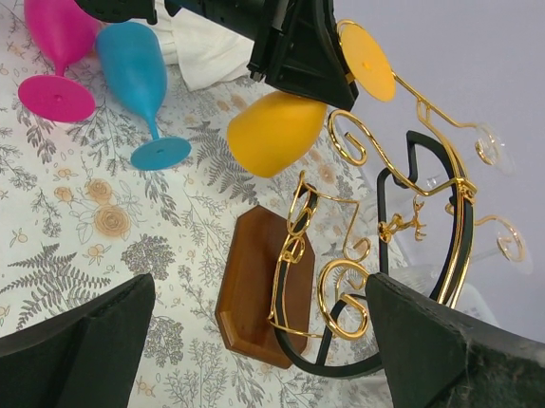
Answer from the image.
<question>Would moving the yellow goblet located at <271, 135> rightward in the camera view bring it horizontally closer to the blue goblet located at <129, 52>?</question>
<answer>no</answer>
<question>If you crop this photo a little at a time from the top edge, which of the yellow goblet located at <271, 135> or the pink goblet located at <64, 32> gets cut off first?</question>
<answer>the pink goblet</answer>
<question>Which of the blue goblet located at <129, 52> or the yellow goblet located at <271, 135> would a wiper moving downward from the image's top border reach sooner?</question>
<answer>the blue goblet</answer>
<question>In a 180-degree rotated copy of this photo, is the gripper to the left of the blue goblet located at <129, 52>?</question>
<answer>yes</answer>
